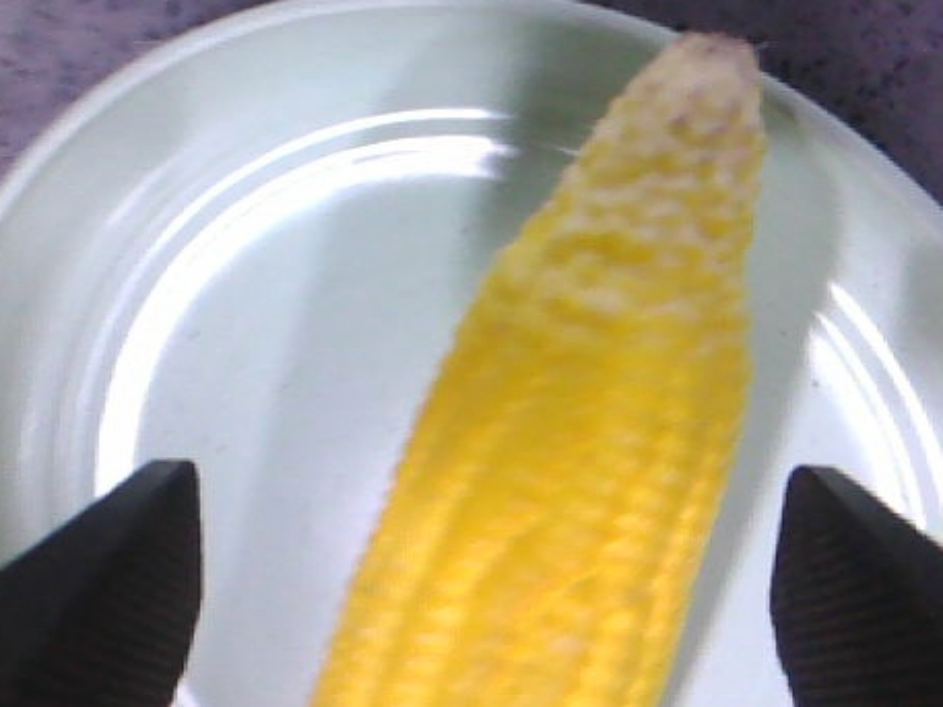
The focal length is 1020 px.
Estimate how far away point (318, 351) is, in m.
0.182
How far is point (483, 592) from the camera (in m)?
0.123
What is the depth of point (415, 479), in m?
0.126
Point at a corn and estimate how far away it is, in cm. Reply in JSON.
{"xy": [578, 460], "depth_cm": 12.0}
